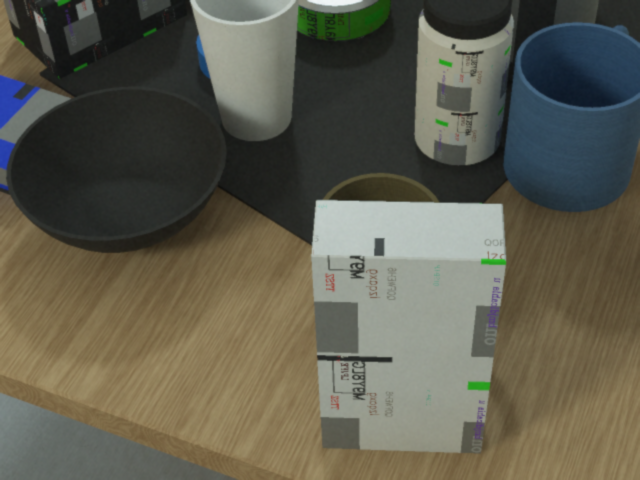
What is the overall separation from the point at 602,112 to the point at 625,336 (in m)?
0.138

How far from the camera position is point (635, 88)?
773 millimetres

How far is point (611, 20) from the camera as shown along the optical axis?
918 mm

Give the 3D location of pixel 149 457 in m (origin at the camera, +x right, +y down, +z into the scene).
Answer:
(-0.227, 0.290, 1.562)

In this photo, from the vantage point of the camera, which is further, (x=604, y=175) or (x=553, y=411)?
(x=604, y=175)

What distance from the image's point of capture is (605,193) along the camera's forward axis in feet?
2.545

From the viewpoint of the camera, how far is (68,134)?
0.807 meters

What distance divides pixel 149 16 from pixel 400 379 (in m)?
0.426

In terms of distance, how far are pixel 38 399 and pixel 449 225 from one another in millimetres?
304

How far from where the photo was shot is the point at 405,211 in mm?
562

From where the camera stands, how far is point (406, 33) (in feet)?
3.003

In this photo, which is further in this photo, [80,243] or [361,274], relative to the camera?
[80,243]

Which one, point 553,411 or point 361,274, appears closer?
point 361,274

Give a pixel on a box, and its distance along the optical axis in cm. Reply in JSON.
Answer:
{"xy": [406, 322], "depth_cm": 57.8}

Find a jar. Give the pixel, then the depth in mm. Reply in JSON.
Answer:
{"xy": [462, 78], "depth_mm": 750}

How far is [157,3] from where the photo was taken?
35.87 inches

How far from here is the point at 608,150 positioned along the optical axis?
0.744m

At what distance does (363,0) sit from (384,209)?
36.5 cm

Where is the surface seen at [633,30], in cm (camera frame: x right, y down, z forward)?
(24.3, -16.3, 90.9)
